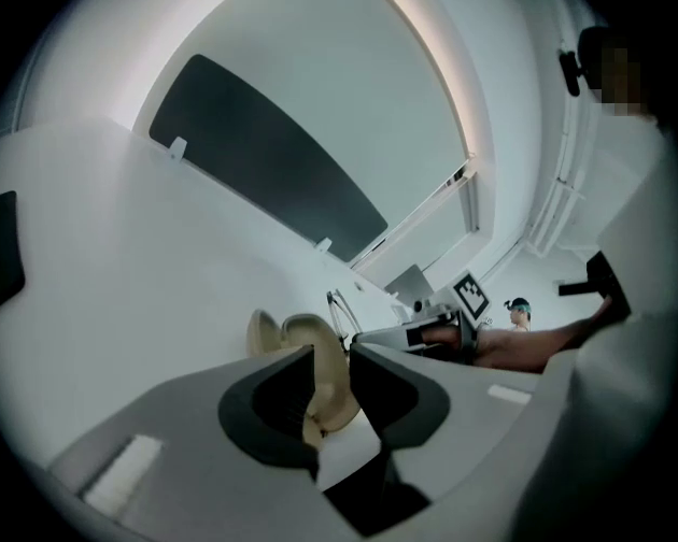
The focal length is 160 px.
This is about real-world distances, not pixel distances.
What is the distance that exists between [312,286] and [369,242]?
0.351 m

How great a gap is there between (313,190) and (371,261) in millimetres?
762

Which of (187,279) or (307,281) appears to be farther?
(307,281)

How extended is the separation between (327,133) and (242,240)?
499 millimetres

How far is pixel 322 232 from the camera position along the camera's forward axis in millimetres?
558

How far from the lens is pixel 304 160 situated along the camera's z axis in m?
0.378

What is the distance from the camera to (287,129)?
12.22 inches

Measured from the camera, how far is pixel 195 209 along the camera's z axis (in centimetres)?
23.6

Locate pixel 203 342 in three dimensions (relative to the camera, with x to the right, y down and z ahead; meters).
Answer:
(-0.146, 0.079, 0.137)

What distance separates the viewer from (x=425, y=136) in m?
0.575

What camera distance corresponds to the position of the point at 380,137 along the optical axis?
0.540 meters

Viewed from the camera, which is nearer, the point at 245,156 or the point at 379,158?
the point at 245,156

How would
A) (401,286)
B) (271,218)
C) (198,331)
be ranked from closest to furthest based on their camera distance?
1. (198,331)
2. (271,218)
3. (401,286)

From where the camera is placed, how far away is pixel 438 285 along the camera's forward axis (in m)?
1.400

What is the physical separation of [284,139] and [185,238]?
1.071 ft

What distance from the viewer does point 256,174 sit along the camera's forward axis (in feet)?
1.197

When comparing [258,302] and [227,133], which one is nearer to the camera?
[258,302]

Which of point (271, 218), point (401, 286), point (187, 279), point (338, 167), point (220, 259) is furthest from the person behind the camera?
point (401, 286)

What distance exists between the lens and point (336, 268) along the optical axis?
0.611 m

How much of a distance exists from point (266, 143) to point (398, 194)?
663 millimetres

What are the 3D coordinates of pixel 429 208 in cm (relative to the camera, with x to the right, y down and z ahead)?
(60.7, -41.7, 96.6)

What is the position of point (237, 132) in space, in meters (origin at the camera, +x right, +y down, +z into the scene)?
(-0.241, -0.332, 0.276)

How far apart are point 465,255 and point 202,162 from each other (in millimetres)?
1859
